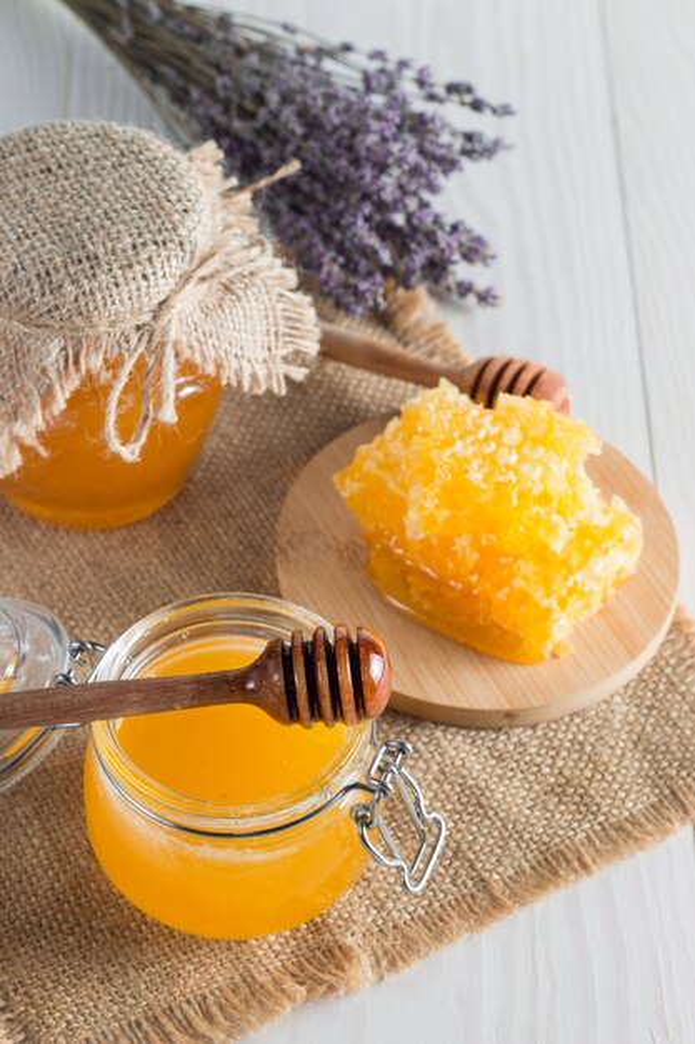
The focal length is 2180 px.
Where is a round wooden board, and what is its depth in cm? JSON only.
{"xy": [450, 664], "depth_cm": 63.7}
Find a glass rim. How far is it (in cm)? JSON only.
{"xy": [194, 806], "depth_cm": 53.9}
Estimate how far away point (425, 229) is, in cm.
74.5
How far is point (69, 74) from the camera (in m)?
0.848
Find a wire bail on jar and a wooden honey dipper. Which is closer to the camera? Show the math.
Wire bail on jar: at (362, 814), depth ≈ 56.0 cm
Wooden honey dipper: at (462, 377), depth ≈ 68.4 cm
Depths: 56.0 < 68.4
Answer: wire bail on jar
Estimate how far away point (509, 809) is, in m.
0.615
